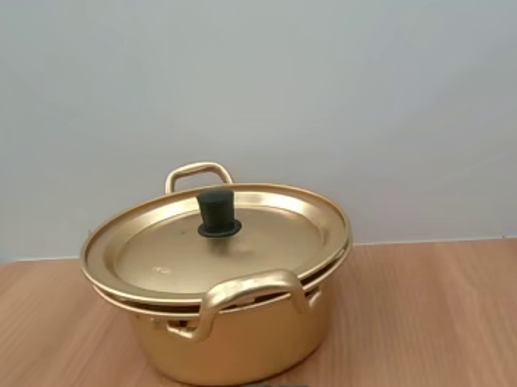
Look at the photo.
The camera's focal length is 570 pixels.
1. To pick up the pot, how wide is it across?
Looks like 15.9 centimeters.
2. What depth would a depth sensor at the camera report for the pot?
31.8 centimeters.
